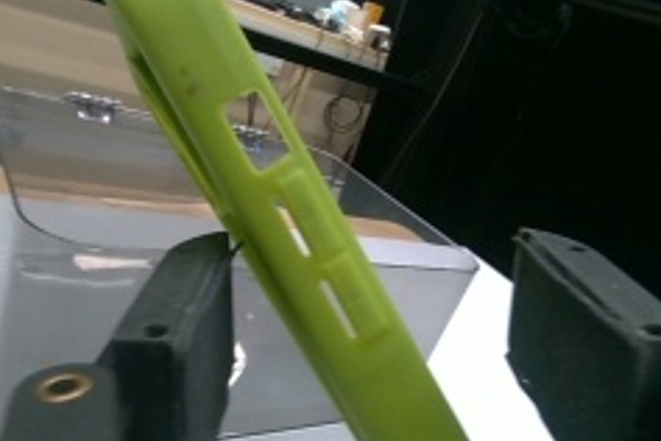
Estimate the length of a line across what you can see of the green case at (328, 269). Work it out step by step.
Actual size ≈ 1.5 cm
Edges: (275, 300), (360, 252)
Size in the image = sqrt((360 - 275)^2 + (300 - 252)^2) = 98 px
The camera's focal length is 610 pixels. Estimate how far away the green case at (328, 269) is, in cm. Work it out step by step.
Depth = focal length * actual size / size in the image = 610 * 1.5 / 98 = 9.3 cm
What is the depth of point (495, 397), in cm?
40.5
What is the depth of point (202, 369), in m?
0.08
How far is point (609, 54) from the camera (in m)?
1.35
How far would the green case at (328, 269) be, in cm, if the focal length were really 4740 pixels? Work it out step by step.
Depth = focal length * actual size / size in the image = 4740 * 1.5 / 98 = 72.6 cm
